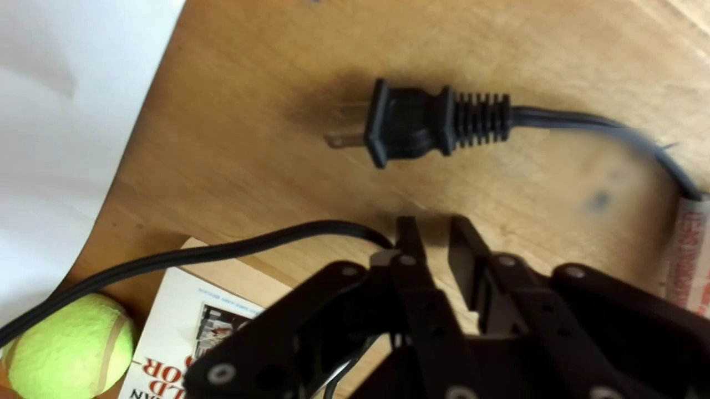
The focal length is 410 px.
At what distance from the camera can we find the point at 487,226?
0.546 feet

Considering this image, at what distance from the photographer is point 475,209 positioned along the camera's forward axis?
0.163m

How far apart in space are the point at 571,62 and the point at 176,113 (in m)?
0.145

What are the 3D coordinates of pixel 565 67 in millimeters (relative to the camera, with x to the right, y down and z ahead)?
(64, -41, 125)

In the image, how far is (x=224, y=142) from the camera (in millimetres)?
170

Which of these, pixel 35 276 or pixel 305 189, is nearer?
pixel 305 189

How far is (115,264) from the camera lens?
0.782 feet

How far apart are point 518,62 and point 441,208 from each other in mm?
62

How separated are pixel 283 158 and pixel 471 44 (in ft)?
0.276

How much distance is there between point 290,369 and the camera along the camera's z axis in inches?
3.35

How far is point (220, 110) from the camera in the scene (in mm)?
161

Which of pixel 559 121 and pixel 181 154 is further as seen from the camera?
pixel 181 154

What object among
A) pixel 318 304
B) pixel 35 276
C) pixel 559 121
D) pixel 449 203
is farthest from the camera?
pixel 35 276

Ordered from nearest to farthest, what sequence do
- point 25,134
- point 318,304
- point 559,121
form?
point 318,304 < point 559,121 < point 25,134

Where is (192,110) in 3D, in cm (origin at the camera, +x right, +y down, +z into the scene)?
(-6.6, -3.7, 16.4)

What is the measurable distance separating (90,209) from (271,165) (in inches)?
4.37

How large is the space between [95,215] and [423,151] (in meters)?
0.182

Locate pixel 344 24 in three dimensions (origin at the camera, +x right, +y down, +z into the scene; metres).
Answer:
(-0.005, -0.057, 0.132)

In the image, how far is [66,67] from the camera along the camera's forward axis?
15.9 centimetres

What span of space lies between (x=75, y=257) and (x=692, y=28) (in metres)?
0.293

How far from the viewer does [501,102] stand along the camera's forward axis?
12.0 centimetres

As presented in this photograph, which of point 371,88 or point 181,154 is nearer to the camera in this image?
point 371,88

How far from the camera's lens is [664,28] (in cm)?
11.4
